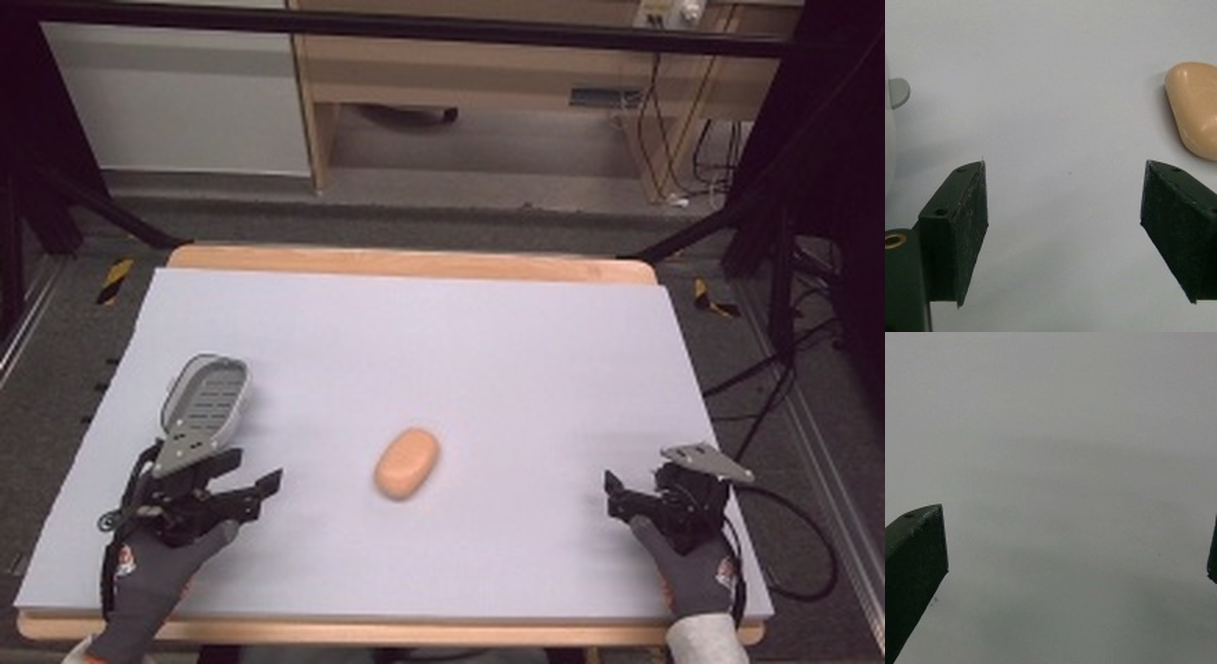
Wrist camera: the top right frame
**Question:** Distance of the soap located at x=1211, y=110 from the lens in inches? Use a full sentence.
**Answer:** The distance between the lens and the soap located at x=1211, y=110 is 8.2 in.

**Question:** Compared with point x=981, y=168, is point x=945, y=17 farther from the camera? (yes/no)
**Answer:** yes

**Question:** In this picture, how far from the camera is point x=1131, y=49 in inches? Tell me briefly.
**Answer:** The photo places point x=1131, y=49 at a depth of 11.0 in.

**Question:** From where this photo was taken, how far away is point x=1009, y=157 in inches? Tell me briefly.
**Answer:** The range from the camera to point x=1009, y=157 is 7.4 in.

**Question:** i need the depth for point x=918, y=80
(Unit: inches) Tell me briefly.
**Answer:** Point x=918, y=80 lies at roughly 8.5 in from the camera.

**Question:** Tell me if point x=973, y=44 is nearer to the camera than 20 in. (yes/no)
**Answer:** yes

